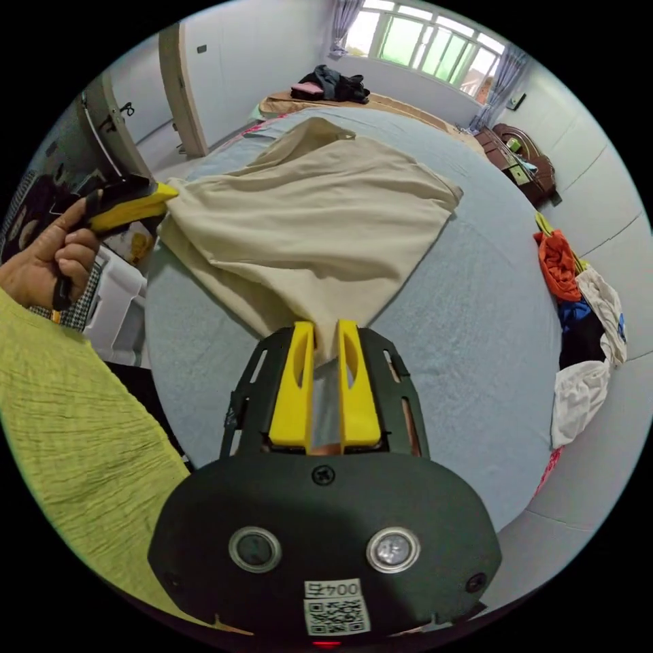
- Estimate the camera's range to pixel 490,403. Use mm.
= 306
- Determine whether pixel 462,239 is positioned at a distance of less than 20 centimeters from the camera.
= Nope.
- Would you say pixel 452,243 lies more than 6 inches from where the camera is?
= Yep.
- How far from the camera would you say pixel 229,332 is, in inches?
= 11
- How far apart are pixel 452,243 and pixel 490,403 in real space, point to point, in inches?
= 15
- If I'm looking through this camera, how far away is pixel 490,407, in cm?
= 30
